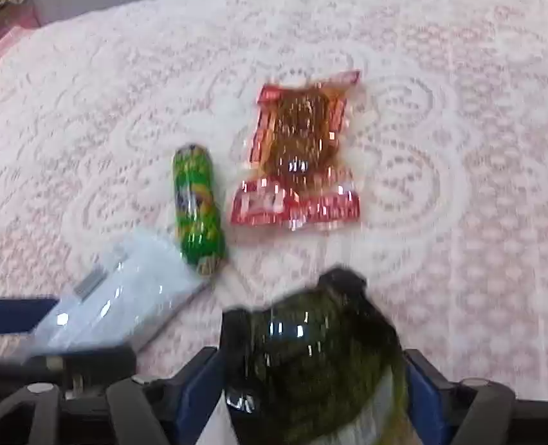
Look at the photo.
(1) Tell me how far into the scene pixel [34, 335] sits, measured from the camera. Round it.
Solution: Depth: 22 cm.
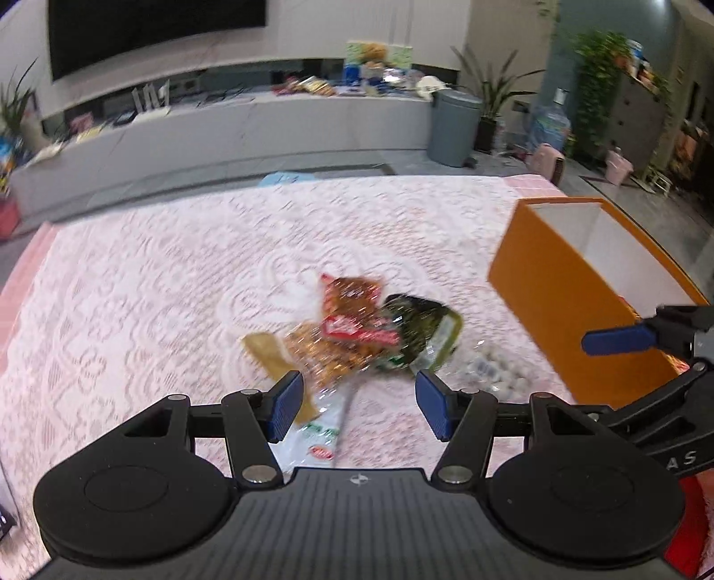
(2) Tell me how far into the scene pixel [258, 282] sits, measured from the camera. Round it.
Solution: Depth: 36 cm.
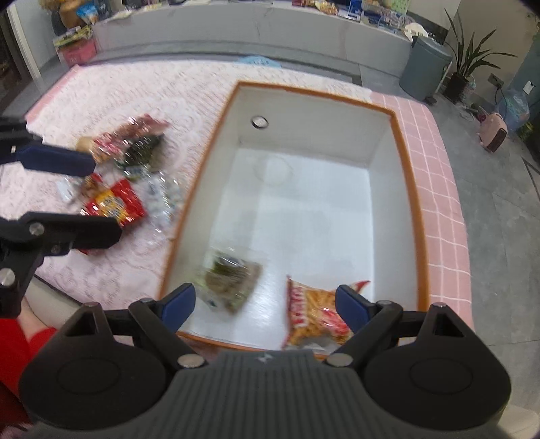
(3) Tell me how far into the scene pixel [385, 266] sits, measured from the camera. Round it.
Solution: Depth: 27 cm.
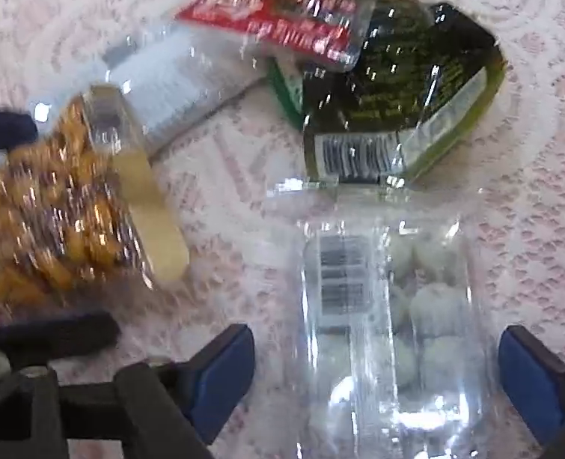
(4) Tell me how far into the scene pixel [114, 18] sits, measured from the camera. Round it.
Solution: Depth: 25 cm.
